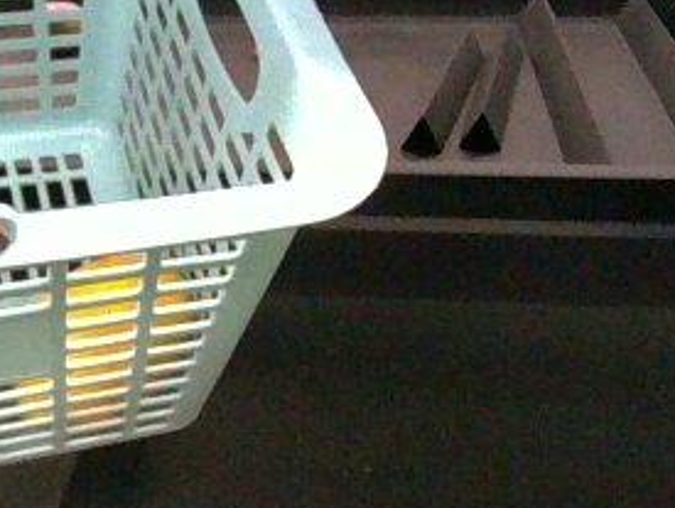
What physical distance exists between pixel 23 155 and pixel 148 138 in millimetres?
85

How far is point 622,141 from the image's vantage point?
114.9cm

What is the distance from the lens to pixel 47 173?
516 mm

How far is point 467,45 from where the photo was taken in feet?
4.589

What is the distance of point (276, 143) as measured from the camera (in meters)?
0.369

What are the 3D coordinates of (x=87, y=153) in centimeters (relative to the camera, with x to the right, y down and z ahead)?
(-13.6, -5.4, 52.9)

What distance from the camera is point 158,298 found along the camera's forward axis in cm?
33.3

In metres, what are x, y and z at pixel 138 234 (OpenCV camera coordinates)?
(-0.054, -0.005, 0.262)

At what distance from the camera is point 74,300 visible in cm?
29.8

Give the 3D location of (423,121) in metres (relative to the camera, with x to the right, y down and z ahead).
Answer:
(0.095, -0.148, 1.137)

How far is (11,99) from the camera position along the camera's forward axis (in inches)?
20.16

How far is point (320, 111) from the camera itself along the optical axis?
1.034 feet

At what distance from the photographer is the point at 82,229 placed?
258 millimetres

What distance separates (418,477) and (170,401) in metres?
0.328
